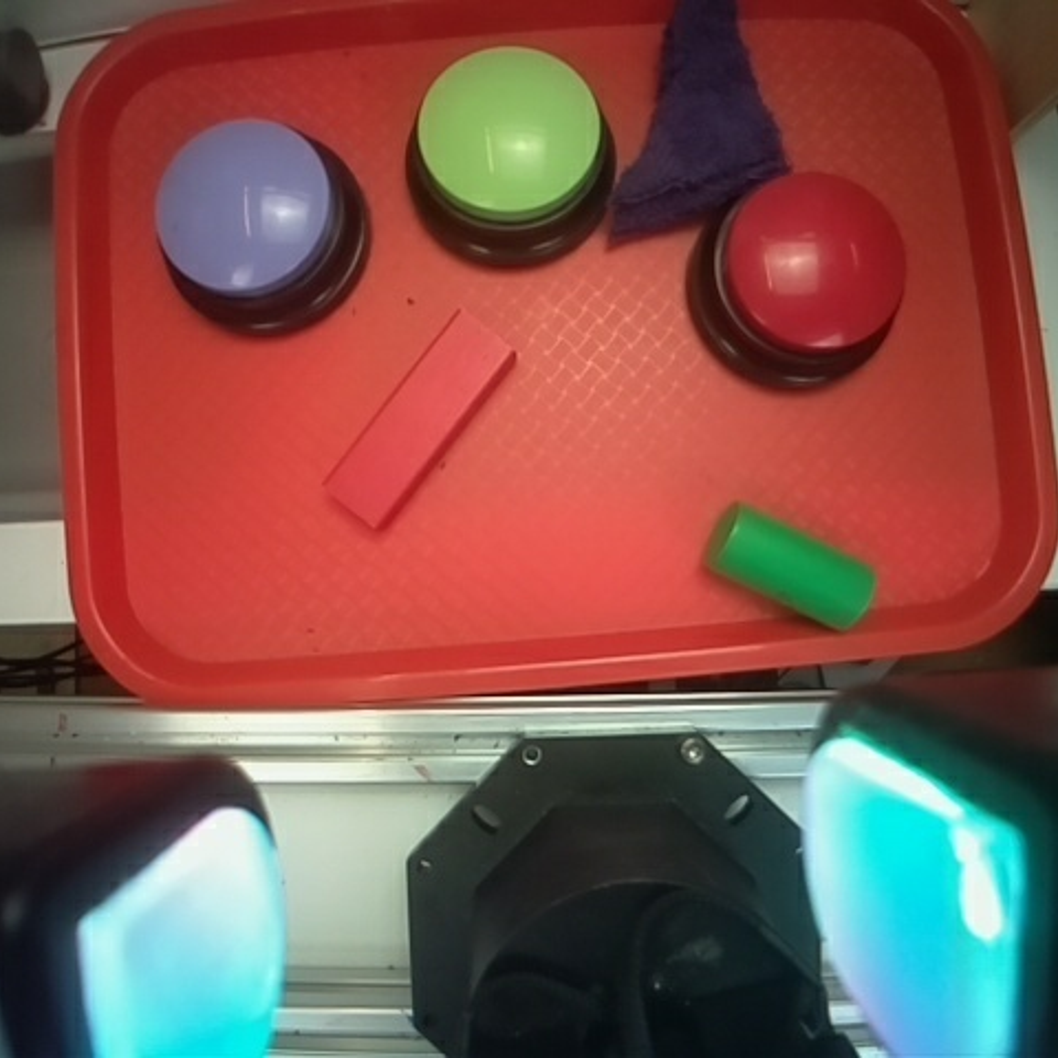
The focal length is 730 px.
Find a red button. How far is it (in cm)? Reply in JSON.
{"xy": [807, 263], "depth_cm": 26.3}
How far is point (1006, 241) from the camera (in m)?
0.29
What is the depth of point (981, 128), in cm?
29.3
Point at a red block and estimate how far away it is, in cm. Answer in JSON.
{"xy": [422, 417], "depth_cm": 28.6}
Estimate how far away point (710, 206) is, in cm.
28.9
